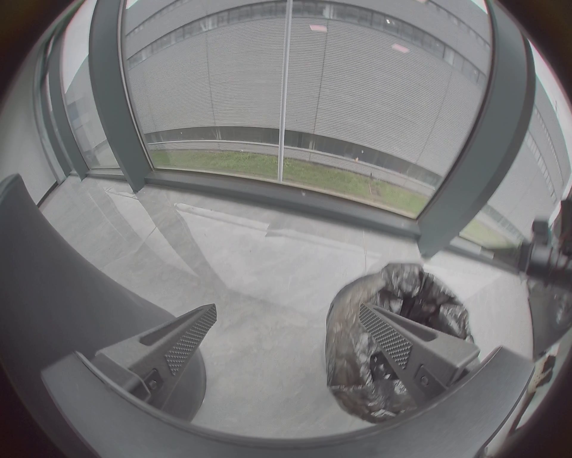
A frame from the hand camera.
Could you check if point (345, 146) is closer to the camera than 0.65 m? Yes
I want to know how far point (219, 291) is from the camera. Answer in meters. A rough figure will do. 0.38 m
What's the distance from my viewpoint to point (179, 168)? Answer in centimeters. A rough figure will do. 66 cm
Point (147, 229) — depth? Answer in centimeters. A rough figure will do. 49 cm
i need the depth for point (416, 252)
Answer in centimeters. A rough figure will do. 51 cm
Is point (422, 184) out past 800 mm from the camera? No
